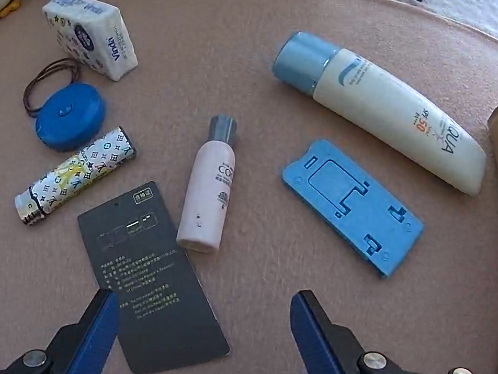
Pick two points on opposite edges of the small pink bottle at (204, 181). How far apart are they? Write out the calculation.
Real size ≈ 2.0 cm
Opposite edges: (190, 178), (230, 187)
Size in the image = sqrt((230 - 190)^2 + (187 - 178)^2) = 41 px
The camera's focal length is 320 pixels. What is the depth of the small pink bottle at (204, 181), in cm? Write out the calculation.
Distance = focal length * real size / size in the image = 320 * 2.0 / 41 = 15.6 cm
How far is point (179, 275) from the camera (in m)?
0.155
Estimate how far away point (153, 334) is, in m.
0.146
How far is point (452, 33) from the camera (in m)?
0.195
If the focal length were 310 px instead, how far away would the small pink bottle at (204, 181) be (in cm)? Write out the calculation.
Distance = focal length * real size / size in the image = 310 * 2.0 / 41 = 15.1 cm
